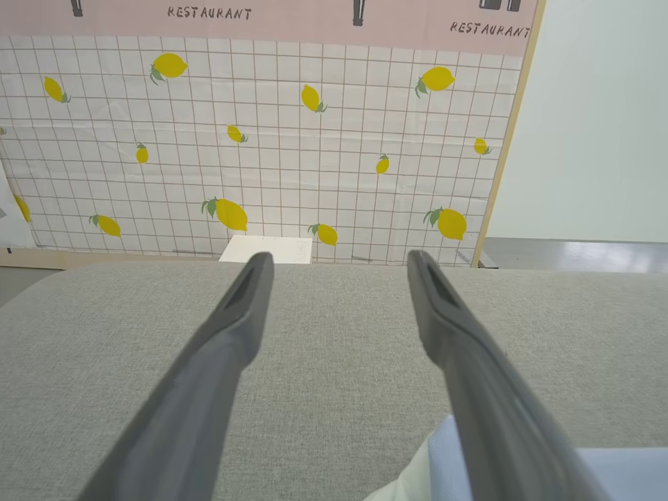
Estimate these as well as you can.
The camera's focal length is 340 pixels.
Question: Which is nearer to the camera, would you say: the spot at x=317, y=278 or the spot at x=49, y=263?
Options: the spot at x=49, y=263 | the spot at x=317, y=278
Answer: the spot at x=317, y=278

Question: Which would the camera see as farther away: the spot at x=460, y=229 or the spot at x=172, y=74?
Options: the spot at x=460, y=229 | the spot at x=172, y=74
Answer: the spot at x=460, y=229

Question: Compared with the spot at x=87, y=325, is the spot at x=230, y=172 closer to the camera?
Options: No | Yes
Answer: No

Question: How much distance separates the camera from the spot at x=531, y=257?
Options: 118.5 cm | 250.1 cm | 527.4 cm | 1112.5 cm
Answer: 118.5 cm

